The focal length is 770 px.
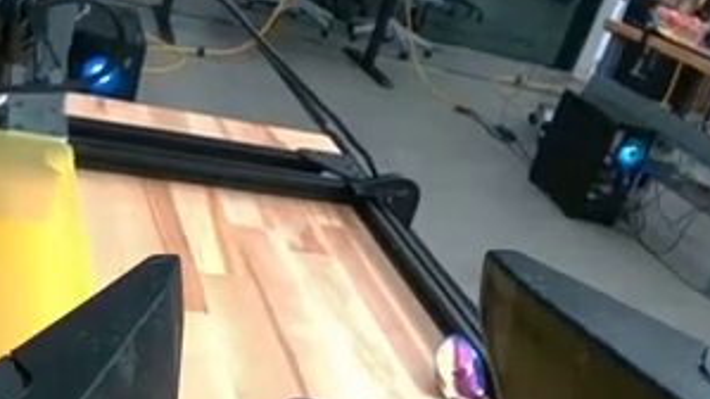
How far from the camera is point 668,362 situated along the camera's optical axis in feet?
0.26

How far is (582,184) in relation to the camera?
12.101 ft

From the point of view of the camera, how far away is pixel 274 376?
1.631 ft

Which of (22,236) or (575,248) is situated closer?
(22,236)

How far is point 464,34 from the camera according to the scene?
5.54m

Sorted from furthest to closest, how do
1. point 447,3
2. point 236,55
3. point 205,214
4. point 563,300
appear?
1. point 447,3
2. point 236,55
3. point 205,214
4. point 563,300

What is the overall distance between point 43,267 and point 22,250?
0.088 ft

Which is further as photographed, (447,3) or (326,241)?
(447,3)

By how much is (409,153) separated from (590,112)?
0.86 meters

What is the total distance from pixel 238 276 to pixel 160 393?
509 millimetres

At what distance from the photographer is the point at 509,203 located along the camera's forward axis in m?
3.68

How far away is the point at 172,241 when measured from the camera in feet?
2.00

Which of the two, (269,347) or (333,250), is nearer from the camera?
(269,347)

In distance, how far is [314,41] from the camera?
5.25 m

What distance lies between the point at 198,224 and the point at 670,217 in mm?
3508

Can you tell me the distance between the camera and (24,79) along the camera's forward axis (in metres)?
0.67

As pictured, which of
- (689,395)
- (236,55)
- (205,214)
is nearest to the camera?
(689,395)

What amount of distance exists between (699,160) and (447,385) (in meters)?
3.32

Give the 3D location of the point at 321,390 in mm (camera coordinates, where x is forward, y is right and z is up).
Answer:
(498, -22, -121)

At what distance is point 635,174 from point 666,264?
42.7 cm

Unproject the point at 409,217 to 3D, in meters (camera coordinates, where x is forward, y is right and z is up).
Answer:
(0.799, 0.053, -0.017)

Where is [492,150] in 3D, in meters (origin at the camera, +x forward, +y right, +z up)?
(4.382, 0.747, 0.274)

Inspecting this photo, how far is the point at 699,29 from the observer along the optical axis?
3.63m
